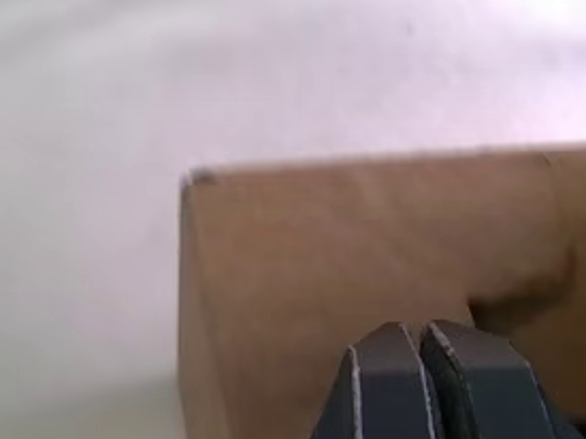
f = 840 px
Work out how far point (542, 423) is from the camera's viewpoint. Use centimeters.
6.9

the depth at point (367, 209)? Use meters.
0.115

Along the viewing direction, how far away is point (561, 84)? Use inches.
9.0

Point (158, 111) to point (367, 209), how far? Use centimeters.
10.2

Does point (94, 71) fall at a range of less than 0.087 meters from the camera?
Nope.

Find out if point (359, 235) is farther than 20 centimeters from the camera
Nope.

